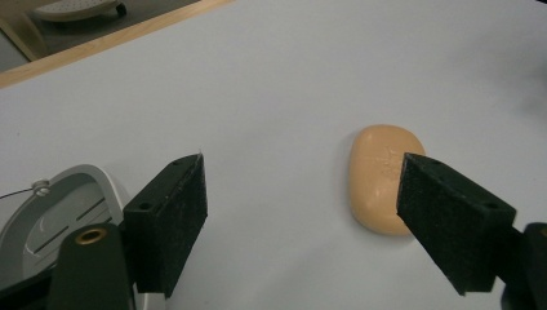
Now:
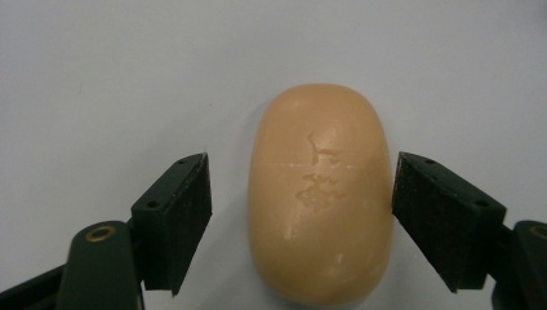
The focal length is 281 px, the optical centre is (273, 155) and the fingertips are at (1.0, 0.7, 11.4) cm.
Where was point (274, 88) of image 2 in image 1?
[357, 126]
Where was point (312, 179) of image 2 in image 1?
[388, 166]
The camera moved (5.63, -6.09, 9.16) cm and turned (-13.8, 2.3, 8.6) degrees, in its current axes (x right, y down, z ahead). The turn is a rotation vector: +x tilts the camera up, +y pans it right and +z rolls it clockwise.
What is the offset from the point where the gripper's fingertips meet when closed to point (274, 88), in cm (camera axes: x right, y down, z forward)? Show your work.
Match in image 1: (357, 126)
Lens distortion: small
Without the rotation = (357, 126) rotated by (13.8, -2.3, -8.6) degrees = (339, 43)
Shift in x = 339 - 274 = 65 px
Pixels from centre = 339 - 273 = 66 px
Depth = (focal length * move right - pixels from centre * move ahead) / shift = (281 * 5.63 - 66 * 9.16) / 65 = (1582.03 - 604.56) / 65 = 977.47 / 65 = 15.0 cm
Right of the camera = (x - centre x) * depth / focal length = (274 - 273) * 15.0 / 281 = 0.1 cm
Down from the camera = (y - centre y) * depth / focal length = (88 - 155) * 15.0 / 281 = -3.6 cm
Offset = (right, down, depth) - fingertips = (0.1, -3.6, 15.0) - (1.0, 0.7, 11.4) = (-0.9, -4.3, 3.6) cm
Would the fingertips close on that exact spot? no
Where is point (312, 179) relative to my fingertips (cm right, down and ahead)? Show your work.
Match in image 1: (388, 166)
Lens distortion: small
Without the rotation = (388, 166) rotated by (13.8, -2.3, -8.6) degrees = (373, 81)
Shift in y = 81 - 179 = -98 px
Pixels from centre = 81 - 155 = -74 px
Depth = (focal length * move down - pixels from centre * move ahead) / shift = (281 * (-6.09) - (-74) * 9.16) / (-98) = (-1711.29 - (-677.84)) / (-98) = -1033.45 / (-98) = 10.5 cm
Right of the camera = (x - centre x) * depth / focal length = (312 - 273) * 10.5 / 281 = 1.5 cm
Down from the camera = (y - centre y) * depth / focal length = (179 - 155) * 10.5 / 281 = 0.9 cm
Offset = (right, down, depth) - fingertips = (1.5, 0.9, 10.5) - (1.0, 0.7, 11.4) = (0.5, 0.2, -0.9) cm
Would the fingertips close on that exact spot? yes
